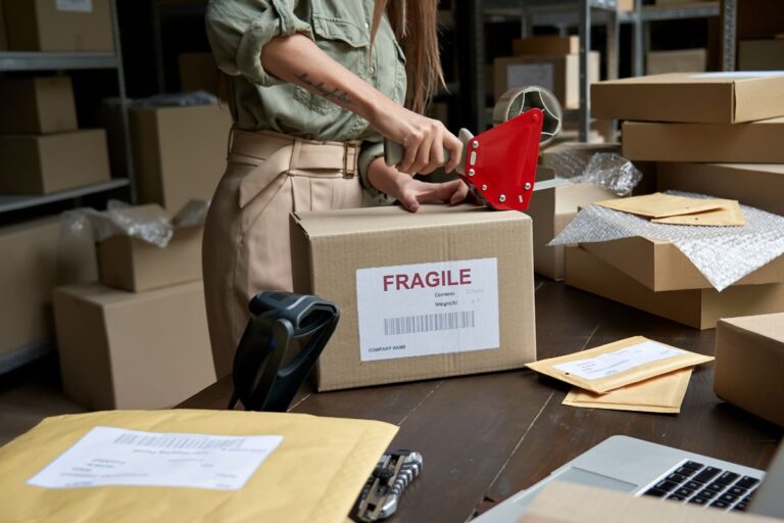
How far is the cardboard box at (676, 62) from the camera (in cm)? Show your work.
Endpoints: (646, 63), (706, 59)
Real size ≈ 23.9 cm
Apparent size = √((706 - 646)² + (63 - 59)²) = 60 px
Focal length ≈ 890 px
Depth = focal length × real size / apparent size = 890 × 23.9 / 60 = 354.5 cm
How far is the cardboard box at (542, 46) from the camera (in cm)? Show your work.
Endpoints: (512, 46), (579, 45)
Real size ≈ 23.2 cm
Apparent size = √((579 - 512)² + (46 - 45)²) = 67 px
Depth = focal length × real size / apparent size = 890 × 23.2 / 67 = 308.2 cm
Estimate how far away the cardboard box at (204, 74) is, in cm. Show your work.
Endpoints: (179, 80), (225, 80)
Real size ≈ 17.3 cm
Apparent size = 225 - 179 = 46 px
Depth = focal length × real size / apparent size = 890 × 17.3 / 46 = 334.7 cm
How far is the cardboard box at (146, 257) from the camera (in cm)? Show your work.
Endpoints: (95, 245), (202, 245)
Real size ≈ 31.1 cm
Apparent size = 202 - 95 = 107 px
Depth = focal length × real size / apparent size = 890 × 31.1 / 107 = 258.7 cm
